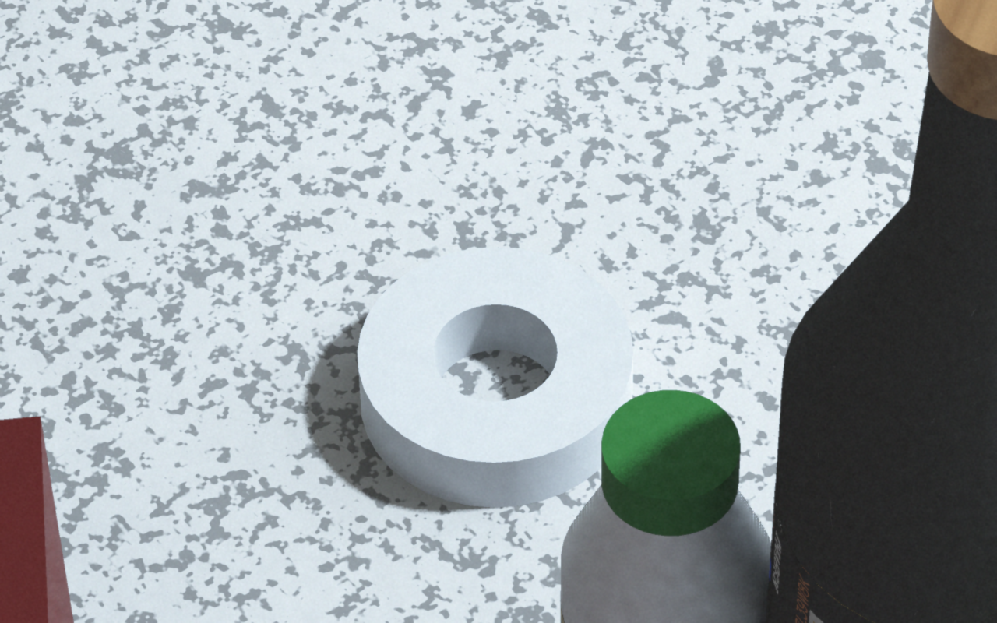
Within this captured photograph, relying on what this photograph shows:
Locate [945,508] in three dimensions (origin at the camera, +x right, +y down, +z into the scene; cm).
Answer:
(8.8, 3.9, 81.7)

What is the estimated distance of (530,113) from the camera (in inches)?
45.00

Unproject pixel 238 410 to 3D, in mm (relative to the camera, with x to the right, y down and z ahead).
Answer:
(-68, 26, 1078)

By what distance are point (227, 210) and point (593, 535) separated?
0.804ft

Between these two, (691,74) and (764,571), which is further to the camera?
(691,74)

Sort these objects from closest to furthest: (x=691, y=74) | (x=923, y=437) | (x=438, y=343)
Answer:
(x=923, y=437) < (x=438, y=343) < (x=691, y=74)

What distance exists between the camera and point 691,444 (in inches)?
35.10

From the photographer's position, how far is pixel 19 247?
3.657ft

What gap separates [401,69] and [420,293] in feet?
0.323

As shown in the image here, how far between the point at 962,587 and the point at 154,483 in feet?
0.964

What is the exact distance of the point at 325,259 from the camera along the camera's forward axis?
1.111 m

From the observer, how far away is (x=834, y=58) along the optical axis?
3.788 feet

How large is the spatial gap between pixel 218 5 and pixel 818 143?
175 mm

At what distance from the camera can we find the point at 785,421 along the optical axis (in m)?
0.842

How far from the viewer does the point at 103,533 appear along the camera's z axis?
1.054 m

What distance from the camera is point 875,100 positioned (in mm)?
1144

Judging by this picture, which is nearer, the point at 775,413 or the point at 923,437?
the point at 923,437

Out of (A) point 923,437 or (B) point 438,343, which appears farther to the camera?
(B) point 438,343

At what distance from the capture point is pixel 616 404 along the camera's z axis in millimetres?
1054

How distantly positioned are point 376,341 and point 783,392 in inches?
9.54

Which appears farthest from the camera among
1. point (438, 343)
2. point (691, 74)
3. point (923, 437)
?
point (691, 74)

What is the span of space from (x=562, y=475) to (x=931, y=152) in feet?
0.960

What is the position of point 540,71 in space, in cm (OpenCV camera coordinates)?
(1.2, -6.7, 115.3)
